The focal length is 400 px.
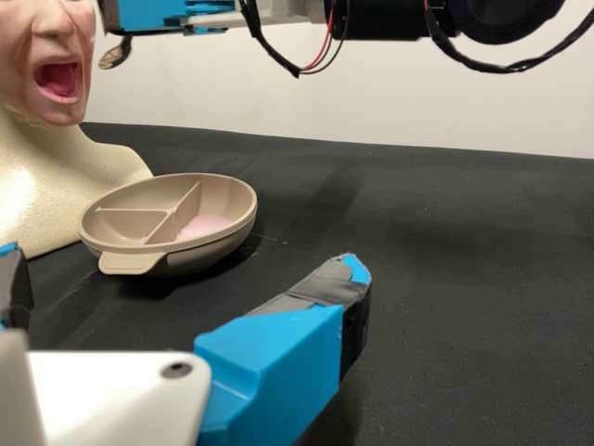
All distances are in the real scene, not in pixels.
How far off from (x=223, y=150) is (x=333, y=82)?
22.0 cm

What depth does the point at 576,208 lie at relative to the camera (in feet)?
1.514

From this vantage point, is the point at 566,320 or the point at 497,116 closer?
the point at 566,320

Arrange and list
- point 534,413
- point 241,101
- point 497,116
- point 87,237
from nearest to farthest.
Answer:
point 534,413 → point 87,237 → point 497,116 → point 241,101

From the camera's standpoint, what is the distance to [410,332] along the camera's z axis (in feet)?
1.039

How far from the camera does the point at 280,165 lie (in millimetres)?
624

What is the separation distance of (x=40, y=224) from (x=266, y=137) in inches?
16.00

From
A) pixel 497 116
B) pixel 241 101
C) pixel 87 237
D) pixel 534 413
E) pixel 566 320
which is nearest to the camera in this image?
pixel 534 413

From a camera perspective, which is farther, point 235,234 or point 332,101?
point 332,101

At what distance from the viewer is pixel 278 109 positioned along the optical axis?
740 millimetres

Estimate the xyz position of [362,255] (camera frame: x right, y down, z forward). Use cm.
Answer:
(6.5, 3.3, 40.5)

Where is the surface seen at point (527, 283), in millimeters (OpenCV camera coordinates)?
(201, 53, 356)

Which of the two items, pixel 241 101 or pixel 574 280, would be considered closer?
pixel 574 280

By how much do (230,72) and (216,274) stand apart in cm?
47.6

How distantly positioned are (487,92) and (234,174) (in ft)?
1.311

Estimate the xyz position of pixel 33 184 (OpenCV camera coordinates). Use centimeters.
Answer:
(-28.9, -4.3, 45.0)

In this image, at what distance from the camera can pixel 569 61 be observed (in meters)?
0.566

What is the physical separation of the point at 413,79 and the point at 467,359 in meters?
0.482

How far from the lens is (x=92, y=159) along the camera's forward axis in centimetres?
50.5

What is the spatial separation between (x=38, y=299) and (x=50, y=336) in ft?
0.198

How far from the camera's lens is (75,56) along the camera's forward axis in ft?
1.266

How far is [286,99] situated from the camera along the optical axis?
728 mm

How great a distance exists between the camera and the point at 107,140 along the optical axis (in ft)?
2.520
